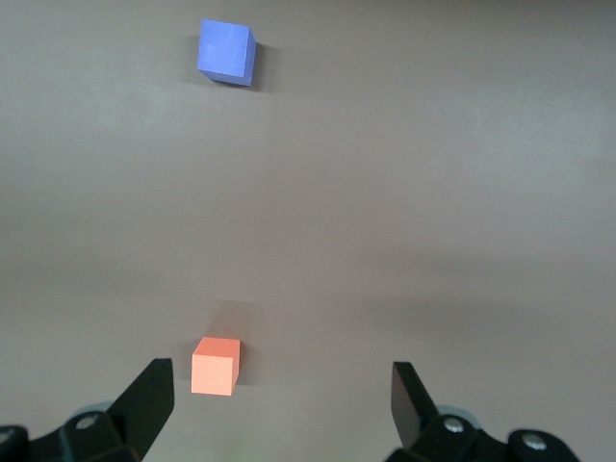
Q: From the fingertips, how would one move along the gripper's axes to arrive at the purple block seen at x=226, y=52?
(a) 9.1 cm to the right; 24.9 cm down; 33.2 cm forward (b) 9.1 cm to the left; 24.9 cm down; 33.2 cm forward (c) 9.1 cm to the left; 24.9 cm up; 33.2 cm forward (d) 9.1 cm to the right; 24.9 cm up; 33.2 cm forward
A: c
Q: Does the orange block seen at x=215, y=366 appear on the left or right relative to the tool tip?
(a) left (b) right
A: a
Q: remaining gripper advance to the orange block seen at x=215, y=366?
(a) 36.8 cm (b) 21.8 cm
A: a
